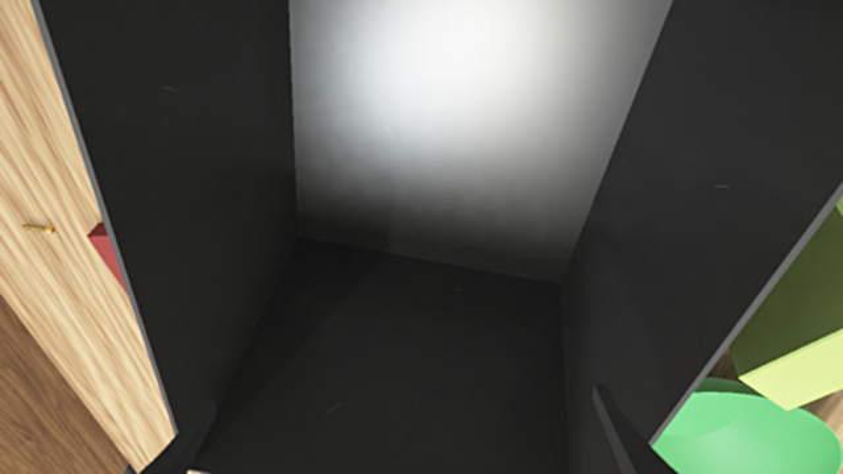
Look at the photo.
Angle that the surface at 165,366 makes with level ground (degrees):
89°
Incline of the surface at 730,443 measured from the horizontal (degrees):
36°
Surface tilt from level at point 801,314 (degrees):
90°
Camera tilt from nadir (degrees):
42°
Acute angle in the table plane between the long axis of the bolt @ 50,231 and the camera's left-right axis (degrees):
0°
